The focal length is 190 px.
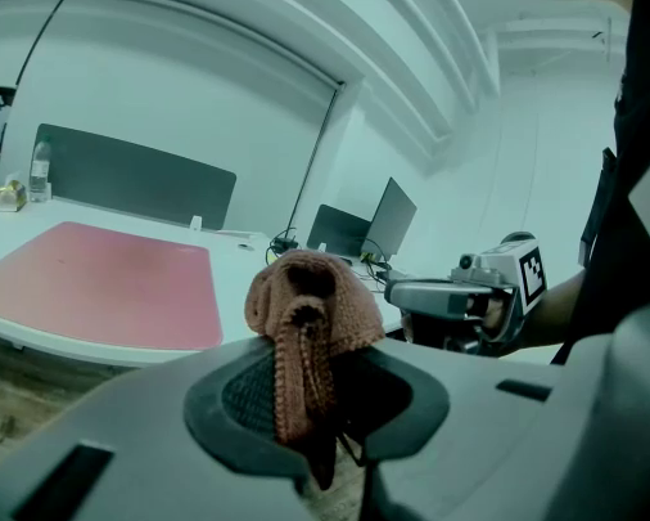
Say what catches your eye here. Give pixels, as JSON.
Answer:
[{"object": "brown cloth", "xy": [310, 299]}]

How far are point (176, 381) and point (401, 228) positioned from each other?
1.28 m

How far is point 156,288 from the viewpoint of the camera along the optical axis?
284 mm

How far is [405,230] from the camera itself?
4.149 feet

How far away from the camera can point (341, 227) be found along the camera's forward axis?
1.06 m

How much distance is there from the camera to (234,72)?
2.091ft

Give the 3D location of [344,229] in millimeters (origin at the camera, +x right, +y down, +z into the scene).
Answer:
(114, -175, 1086)

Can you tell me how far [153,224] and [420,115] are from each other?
6.074ft

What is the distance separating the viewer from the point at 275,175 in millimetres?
993

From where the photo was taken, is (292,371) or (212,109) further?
(212,109)

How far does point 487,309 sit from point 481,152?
5.813 ft

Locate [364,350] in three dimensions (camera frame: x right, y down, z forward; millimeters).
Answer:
(17, 39, 81)

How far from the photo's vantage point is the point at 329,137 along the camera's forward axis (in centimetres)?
98.8

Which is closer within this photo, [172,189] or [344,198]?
[172,189]

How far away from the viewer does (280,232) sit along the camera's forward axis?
3.760 ft

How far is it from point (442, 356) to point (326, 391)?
54 mm

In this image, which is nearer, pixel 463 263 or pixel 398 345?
pixel 398 345

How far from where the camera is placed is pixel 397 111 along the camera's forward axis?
107.6 cm
